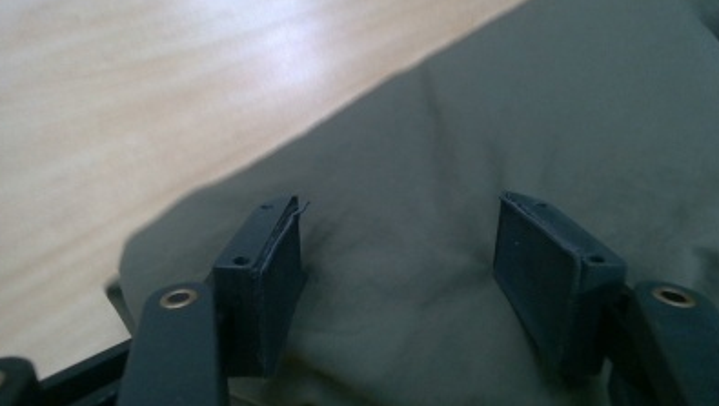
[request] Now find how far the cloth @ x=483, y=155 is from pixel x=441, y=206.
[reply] 3.6 centimeters
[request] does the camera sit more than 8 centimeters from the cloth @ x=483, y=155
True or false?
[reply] true
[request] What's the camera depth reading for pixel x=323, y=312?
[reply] 12.7 centimeters
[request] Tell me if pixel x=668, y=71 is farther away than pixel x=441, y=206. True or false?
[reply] true
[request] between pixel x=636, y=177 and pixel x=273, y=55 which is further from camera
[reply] pixel x=273, y=55
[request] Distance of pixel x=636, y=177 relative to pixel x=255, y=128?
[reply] 17.9 centimeters
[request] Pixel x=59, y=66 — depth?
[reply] 21.0 centimeters
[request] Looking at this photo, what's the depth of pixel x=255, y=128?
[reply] 19.4 centimeters
